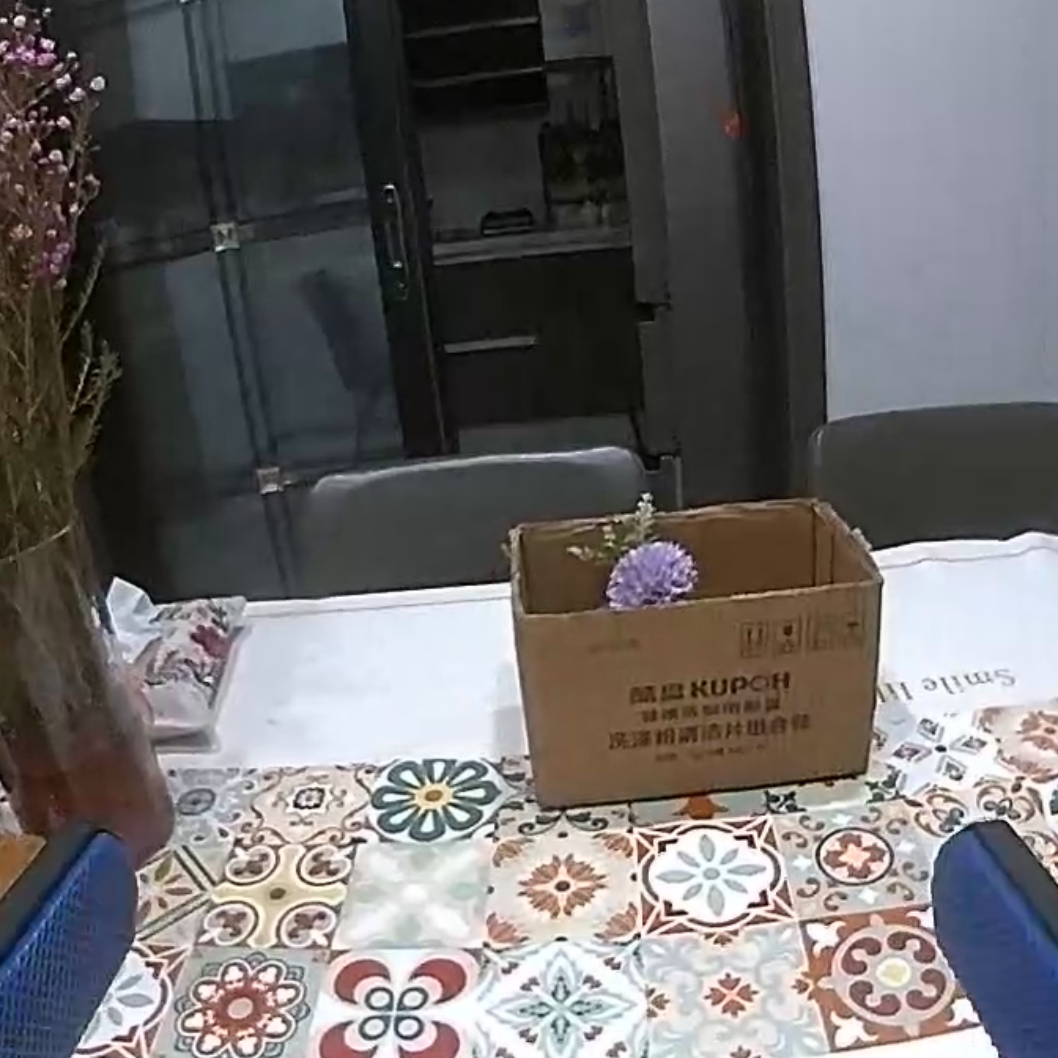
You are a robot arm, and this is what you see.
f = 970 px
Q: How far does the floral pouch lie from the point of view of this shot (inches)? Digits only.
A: 32.0
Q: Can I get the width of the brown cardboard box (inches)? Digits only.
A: 9.1
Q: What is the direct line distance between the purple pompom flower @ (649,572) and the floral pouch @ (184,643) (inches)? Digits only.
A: 16.8
